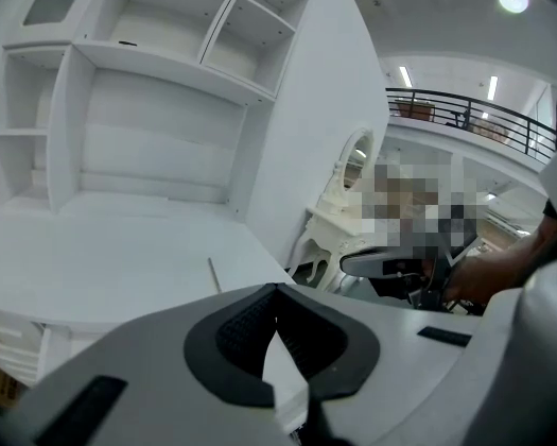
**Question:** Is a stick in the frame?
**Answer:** Yep

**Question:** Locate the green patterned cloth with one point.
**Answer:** Green patterned cloth not found

